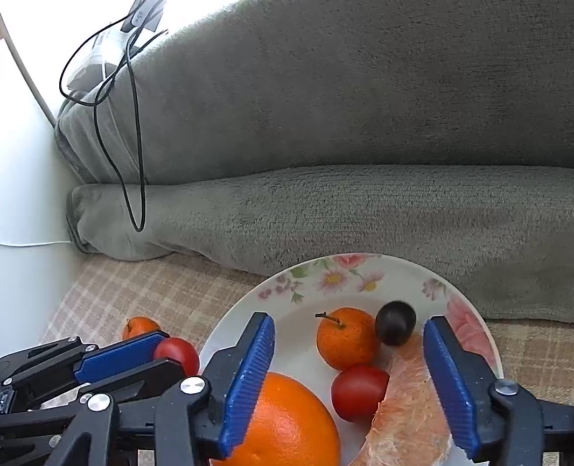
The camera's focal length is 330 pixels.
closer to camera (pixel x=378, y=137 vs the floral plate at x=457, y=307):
floral plate at x=457, y=307
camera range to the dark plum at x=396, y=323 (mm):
156
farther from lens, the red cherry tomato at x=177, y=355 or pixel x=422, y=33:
red cherry tomato at x=177, y=355
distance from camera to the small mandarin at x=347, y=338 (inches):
6.6
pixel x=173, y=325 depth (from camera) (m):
0.287
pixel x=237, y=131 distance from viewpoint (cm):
23.6
